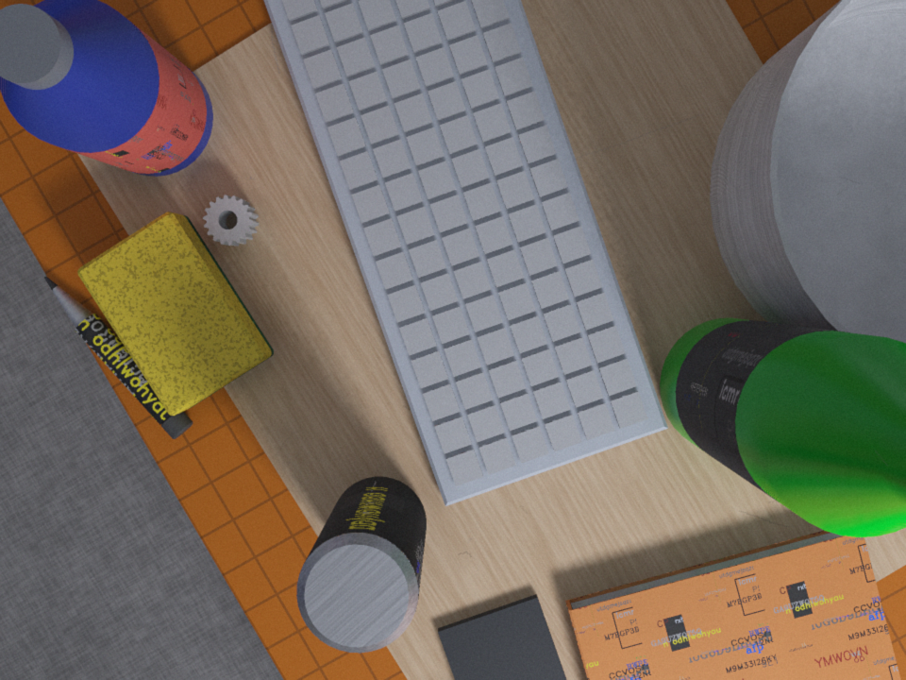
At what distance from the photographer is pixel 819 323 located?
0.455 meters

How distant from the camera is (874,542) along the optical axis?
22.08 inches

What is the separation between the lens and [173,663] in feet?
4.535

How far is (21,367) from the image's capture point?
4.459ft

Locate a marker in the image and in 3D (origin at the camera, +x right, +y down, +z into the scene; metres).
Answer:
(119, 361), at (-0.183, 0.012, 0.543)

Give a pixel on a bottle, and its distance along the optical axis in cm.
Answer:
[101,87], 41.3 cm

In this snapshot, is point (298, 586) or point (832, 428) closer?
point (832, 428)

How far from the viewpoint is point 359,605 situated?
1.401 ft

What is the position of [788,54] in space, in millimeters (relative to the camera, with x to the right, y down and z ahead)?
(158, -134, 466)

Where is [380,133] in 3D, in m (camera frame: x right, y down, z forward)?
(-0.039, -0.110, 0.531)

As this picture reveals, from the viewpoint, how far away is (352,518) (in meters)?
0.458

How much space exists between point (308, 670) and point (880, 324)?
0.377 meters

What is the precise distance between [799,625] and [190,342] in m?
0.365

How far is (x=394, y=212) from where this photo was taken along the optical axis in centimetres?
53.7

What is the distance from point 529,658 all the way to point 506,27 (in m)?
0.347

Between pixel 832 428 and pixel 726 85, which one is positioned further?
pixel 726 85

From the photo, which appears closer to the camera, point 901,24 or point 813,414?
point 813,414

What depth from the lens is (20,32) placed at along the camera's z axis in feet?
1.247

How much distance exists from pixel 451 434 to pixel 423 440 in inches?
0.65
